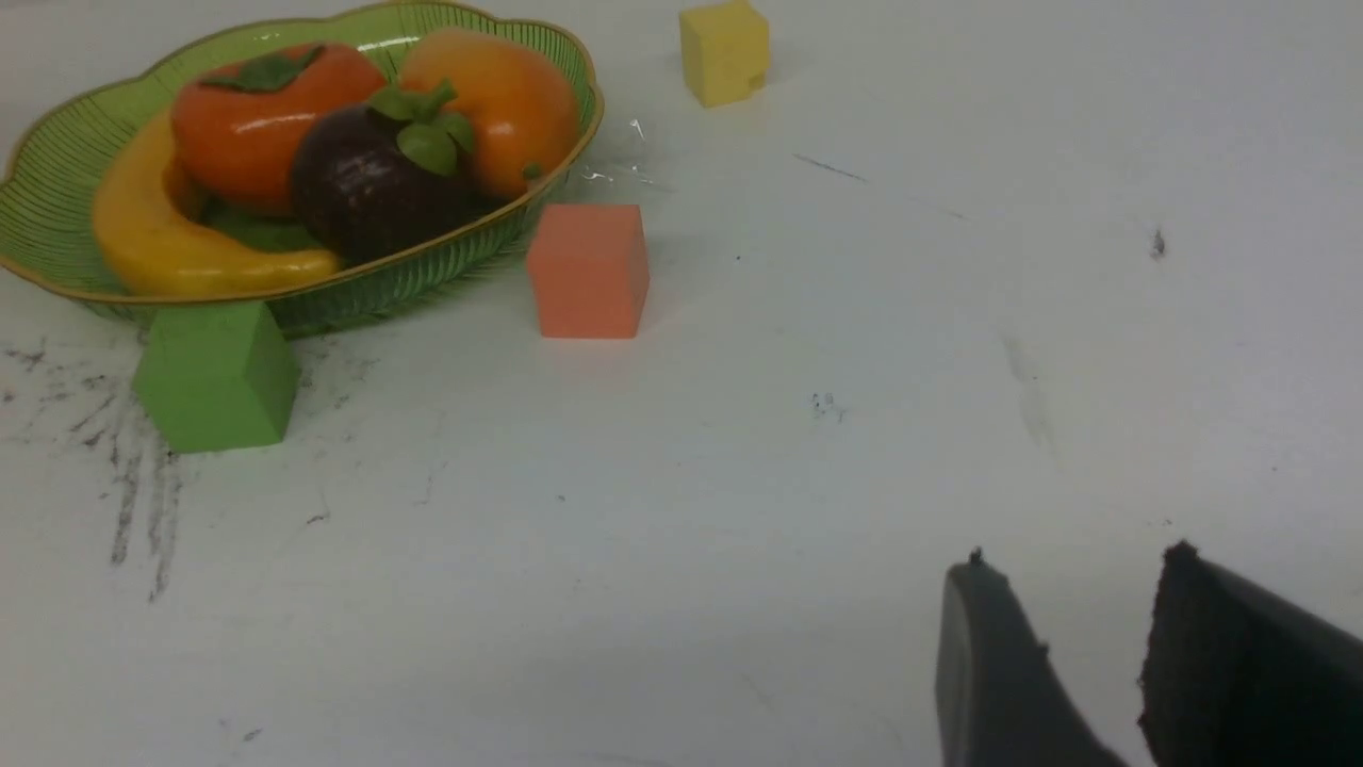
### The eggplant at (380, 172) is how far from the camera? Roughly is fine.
about 36 cm

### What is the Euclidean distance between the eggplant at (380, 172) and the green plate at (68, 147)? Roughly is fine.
about 17 cm

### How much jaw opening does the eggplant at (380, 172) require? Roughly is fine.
about 7 cm

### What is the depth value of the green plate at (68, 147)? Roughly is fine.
about 42 cm

